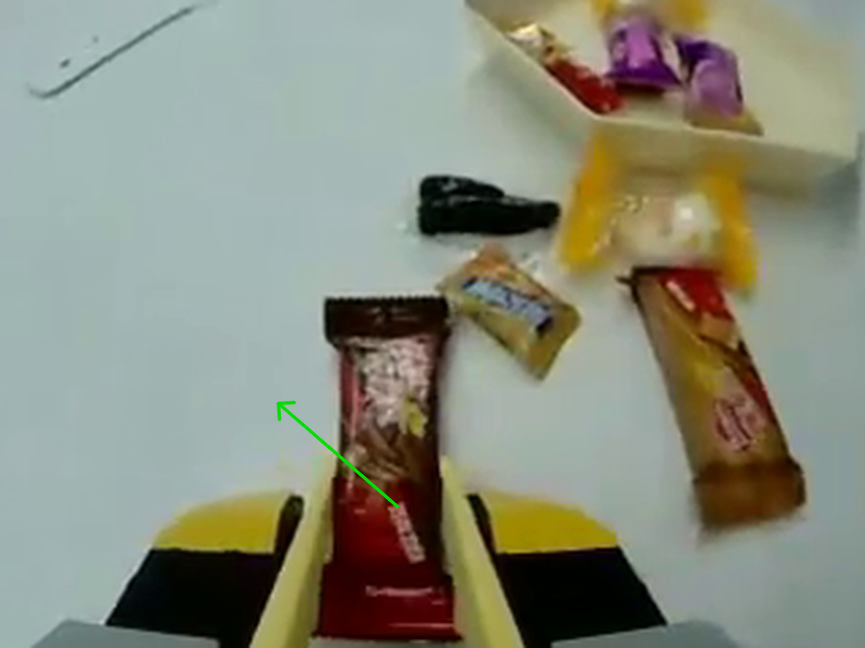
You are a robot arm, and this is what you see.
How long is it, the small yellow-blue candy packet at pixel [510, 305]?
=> Approximately 4.1 cm
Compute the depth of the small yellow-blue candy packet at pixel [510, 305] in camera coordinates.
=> Approximately 16.9 cm
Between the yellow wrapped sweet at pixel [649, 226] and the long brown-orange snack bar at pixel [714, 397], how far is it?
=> Approximately 6.1 cm
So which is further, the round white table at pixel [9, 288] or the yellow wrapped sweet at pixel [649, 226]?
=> The round white table
